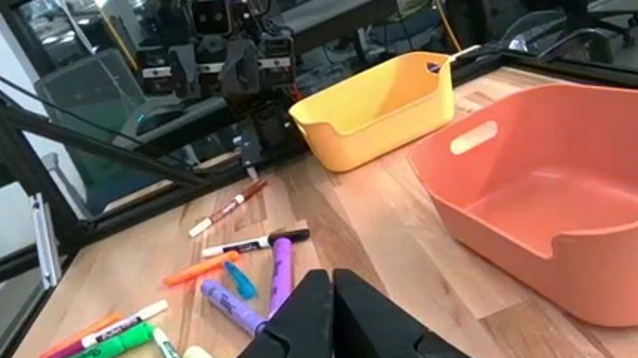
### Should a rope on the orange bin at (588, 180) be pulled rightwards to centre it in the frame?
No.

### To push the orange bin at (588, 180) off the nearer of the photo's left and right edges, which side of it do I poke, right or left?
Left.

